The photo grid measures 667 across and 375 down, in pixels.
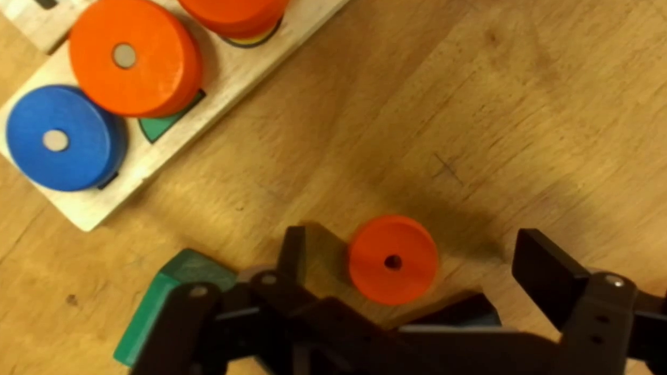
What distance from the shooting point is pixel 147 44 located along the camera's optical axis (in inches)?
4.60

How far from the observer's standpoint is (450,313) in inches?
6.18

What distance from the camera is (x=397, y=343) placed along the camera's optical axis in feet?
0.263

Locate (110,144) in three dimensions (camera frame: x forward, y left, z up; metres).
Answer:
(0.133, 0.075, 0.014)

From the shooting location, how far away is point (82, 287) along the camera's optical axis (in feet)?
0.541

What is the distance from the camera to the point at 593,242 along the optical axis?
158mm

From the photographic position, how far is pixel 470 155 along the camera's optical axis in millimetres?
152

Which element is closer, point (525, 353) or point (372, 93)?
point (525, 353)

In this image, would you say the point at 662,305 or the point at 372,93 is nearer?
the point at 662,305

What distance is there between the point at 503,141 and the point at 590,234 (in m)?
0.053

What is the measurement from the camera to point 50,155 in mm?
133

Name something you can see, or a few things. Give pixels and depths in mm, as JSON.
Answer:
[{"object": "round orange block", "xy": [384, 264], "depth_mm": 149}, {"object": "wooden board", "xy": [221, 85], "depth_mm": 137}]

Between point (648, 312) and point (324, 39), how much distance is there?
134 millimetres

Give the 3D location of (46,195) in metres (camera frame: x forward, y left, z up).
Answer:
(0.146, 0.106, -0.003)

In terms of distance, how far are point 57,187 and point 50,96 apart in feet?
0.100

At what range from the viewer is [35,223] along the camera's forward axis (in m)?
0.161

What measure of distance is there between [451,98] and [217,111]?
86 millimetres
